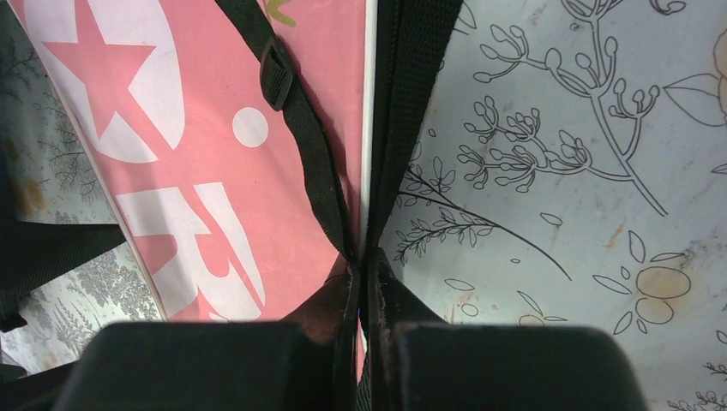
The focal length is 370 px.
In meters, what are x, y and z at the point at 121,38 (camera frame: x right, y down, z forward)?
(-0.120, -0.084, 0.179)

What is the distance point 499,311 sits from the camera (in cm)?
13.9

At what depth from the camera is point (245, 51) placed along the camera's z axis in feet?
0.491

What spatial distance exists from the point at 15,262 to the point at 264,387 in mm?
270

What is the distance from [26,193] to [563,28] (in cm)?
42.3

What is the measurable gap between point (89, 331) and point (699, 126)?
0.481 meters

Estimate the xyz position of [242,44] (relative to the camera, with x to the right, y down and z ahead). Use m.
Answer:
(-0.050, -0.067, 0.149)

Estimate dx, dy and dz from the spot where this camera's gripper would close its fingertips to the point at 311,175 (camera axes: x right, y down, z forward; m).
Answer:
(-0.021, -0.032, -0.001)

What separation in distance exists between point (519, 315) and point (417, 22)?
106mm

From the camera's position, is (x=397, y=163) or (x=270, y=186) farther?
(x=270, y=186)

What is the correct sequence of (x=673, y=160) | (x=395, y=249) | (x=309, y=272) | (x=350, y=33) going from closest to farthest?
(x=673, y=160) < (x=350, y=33) < (x=395, y=249) < (x=309, y=272)

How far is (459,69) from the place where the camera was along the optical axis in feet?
0.382

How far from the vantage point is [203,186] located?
193mm

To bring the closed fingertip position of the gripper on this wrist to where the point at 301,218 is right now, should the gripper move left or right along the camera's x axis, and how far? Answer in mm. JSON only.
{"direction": "left", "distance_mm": 29}

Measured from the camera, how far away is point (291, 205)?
167 mm

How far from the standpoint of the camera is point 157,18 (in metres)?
0.165

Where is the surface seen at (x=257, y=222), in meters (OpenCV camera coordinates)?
(-0.054, 0.006, 0.182)

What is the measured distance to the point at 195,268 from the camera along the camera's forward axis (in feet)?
0.728

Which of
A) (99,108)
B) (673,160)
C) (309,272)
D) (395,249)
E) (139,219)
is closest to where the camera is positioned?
(673,160)

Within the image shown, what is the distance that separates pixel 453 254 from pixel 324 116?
0.071 metres

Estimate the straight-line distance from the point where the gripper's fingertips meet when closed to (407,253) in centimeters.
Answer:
1.7

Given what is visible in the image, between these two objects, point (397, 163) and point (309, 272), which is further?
point (309, 272)

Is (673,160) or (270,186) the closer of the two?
(673,160)

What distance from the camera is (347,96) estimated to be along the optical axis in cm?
12.9

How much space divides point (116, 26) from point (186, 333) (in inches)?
8.03

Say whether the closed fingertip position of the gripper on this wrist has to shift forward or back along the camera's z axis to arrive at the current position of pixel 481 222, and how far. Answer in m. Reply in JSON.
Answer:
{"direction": "back", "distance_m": 0.019}

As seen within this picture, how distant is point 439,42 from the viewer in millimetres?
115
